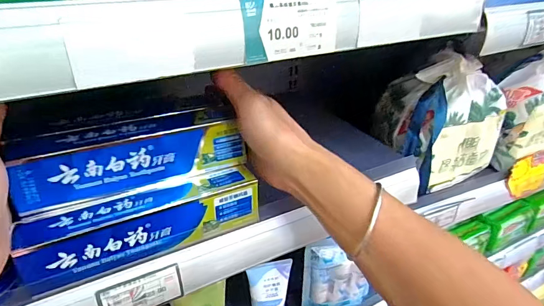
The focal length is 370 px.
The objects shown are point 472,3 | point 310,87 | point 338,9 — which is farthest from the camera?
point 310,87

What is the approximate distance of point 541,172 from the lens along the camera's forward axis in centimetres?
56.4

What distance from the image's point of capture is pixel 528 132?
0.524 meters

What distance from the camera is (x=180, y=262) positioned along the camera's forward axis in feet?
1.012

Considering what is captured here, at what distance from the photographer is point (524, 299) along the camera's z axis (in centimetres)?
24.6

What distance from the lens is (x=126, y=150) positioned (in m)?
0.293

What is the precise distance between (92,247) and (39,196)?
0.056m

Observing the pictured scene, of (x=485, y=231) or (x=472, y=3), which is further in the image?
(x=485, y=231)

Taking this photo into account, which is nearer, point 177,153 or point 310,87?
point 177,153

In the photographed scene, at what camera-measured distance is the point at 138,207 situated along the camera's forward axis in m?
0.286

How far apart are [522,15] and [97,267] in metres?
0.448

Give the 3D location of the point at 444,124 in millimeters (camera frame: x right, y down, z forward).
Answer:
(208, -35, 446)

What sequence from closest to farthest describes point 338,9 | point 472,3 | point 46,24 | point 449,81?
point 46,24
point 338,9
point 472,3
point 449,81

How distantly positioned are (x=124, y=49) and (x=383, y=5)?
181 mm

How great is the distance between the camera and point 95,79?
0.638 feet

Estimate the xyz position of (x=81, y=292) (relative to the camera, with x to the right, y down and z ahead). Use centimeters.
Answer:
(-14.1, 10.3, 27.6)

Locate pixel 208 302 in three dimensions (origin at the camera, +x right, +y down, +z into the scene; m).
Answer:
(-0.063, 0.150, 0.373)

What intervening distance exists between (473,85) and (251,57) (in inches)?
13.36

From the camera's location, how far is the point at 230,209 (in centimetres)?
32.0

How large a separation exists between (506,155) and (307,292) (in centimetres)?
35.0

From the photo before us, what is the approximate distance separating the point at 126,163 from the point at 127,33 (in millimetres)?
129

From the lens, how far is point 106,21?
0.620ft

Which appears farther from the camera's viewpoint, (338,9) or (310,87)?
(310,87)
